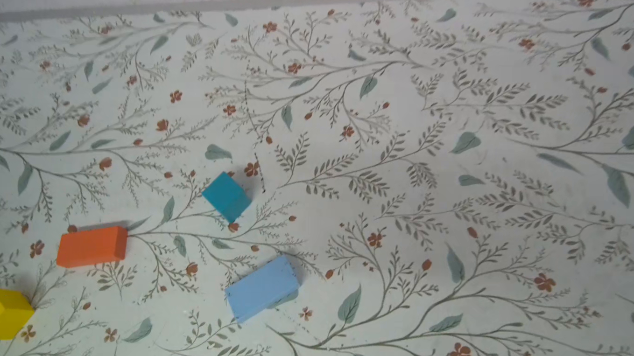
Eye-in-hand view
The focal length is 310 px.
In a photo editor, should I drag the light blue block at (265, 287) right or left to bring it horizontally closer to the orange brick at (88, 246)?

Left

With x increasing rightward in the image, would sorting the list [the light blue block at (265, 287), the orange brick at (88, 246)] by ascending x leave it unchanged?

No

